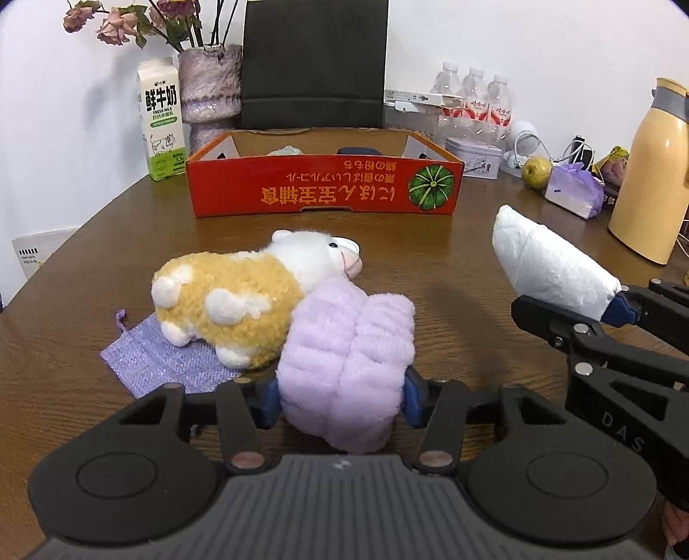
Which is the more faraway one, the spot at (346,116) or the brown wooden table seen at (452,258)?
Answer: the spot at (346,116)
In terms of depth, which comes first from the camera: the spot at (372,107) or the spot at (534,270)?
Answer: the spot at (534,270)
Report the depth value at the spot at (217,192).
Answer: 340mm
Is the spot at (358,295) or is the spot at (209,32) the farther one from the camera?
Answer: the spot at (209,32)
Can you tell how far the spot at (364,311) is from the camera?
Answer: 145mm
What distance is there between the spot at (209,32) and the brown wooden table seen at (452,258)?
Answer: 632mm
